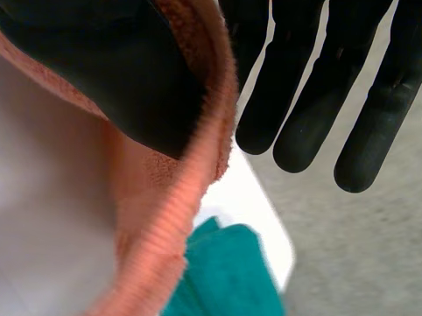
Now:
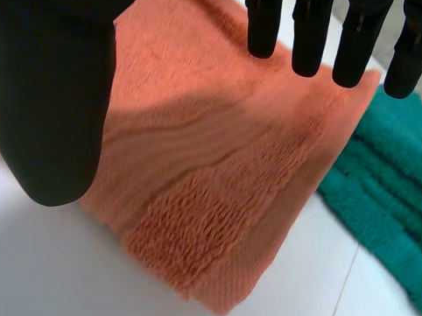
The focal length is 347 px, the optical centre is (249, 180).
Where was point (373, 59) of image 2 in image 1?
[252, 172]
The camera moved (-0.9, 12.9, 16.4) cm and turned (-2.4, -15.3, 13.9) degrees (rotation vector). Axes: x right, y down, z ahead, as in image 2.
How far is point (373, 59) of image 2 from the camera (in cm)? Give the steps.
Match in image 1: (252, 172)
Lens distortion: small
Without the rotation = (252, 172) rotated by (2.4, 15.3, -13.9) degrees = (342, 145)
Parallax in y = 145 - 59 = 86 px
Pixels from centre = 145 - 180 = -35 px
Depth = (focal length × move down - pixels from centre × move ahead) / parallax = (347 × 12.9 - (-35) × 16.4) / 86 = (4476.3 - (-574)) / 86 = 5050.3 / 86 = 58.7 cm
